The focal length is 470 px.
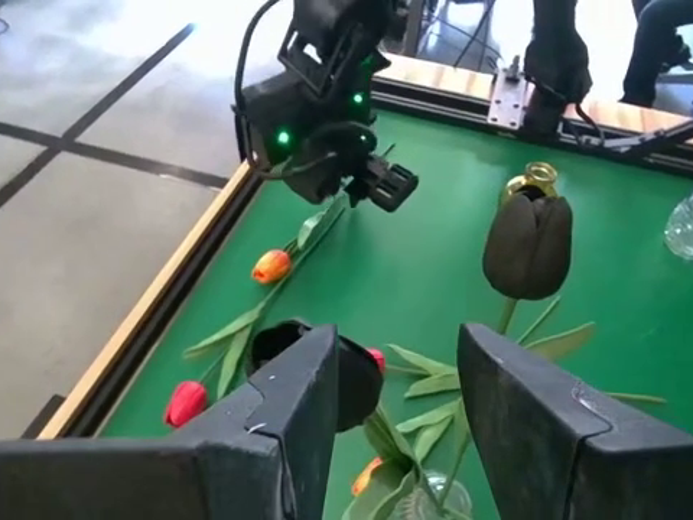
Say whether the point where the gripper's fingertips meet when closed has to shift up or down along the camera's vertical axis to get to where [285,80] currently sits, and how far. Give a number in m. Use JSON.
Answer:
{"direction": "up", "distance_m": 0.180}

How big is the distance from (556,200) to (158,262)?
5.314ft

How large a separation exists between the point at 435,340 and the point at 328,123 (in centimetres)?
25.2

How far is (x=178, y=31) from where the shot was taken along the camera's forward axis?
8.849 ft

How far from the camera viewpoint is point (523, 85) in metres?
0.806

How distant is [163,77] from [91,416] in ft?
7.634

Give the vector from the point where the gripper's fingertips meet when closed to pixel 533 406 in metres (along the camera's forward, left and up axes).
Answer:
(-0.040, -0.016, -0.002)

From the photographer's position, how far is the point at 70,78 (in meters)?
2.334

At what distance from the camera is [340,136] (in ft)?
1.536

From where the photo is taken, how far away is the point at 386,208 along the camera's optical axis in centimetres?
51.9

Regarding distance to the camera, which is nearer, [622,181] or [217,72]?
[622,181]

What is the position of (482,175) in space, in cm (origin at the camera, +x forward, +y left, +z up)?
(68.6, -20.1, 12.4)

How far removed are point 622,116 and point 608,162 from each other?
0.140 m

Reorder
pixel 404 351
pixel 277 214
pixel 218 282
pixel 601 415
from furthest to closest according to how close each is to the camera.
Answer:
pixel 277 214 > pixel 218 282 > pixel 404 351 > pixel 601 415

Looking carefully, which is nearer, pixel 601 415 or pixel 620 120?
pixel 601 415

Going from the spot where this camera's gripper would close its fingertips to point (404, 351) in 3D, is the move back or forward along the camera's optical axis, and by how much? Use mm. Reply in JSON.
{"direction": "forward", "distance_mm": 373}

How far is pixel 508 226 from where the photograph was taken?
7.35 inches

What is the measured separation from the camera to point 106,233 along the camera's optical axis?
5.572 ft

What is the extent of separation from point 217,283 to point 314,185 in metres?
0.166

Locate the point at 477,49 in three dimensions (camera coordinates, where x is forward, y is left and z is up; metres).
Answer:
(2.468, -0.694, 1.114)

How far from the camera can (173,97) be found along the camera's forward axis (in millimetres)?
2271

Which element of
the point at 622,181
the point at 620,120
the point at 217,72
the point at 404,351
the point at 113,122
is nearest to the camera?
the point at 404,351

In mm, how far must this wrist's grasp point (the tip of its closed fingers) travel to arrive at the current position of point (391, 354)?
391

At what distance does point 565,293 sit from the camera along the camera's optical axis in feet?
1.814

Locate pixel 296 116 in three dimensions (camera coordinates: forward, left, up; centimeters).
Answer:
(42.7, 4.5, 13.0)

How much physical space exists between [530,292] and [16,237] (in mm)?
1941

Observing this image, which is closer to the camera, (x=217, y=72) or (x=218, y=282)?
(x=218, y=282)
